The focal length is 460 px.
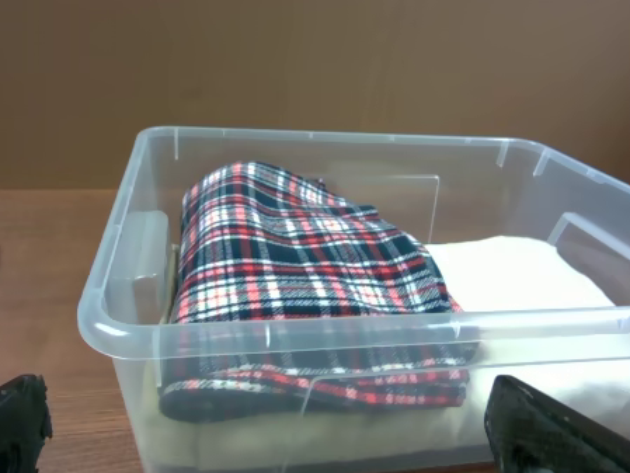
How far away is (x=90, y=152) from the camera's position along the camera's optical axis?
54.6 centimetres

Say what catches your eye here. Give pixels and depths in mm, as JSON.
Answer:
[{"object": "plaid cloth", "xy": [298, 257], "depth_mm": 284}]

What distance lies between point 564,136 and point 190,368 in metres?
0.73

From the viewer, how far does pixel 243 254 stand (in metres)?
0.27

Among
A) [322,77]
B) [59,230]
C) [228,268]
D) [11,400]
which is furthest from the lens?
[322,77]

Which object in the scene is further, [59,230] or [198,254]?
[59,230]

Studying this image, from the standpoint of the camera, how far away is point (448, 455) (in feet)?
0.90

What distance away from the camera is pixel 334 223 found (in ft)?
1.08

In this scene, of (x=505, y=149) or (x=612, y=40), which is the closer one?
(x=505, y=149)

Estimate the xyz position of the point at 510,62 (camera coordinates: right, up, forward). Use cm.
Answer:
(26.2, 23.6, 64.1)

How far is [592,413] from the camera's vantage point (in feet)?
0.89

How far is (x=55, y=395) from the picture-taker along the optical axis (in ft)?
0.94

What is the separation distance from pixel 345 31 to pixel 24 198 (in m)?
0.44

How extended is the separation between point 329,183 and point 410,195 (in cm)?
8.9

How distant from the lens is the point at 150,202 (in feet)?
1.09

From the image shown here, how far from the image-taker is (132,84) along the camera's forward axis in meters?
0.52

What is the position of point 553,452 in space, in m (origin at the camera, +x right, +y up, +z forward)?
(0.039, -0.035, 0.078)

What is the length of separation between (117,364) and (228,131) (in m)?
0.27
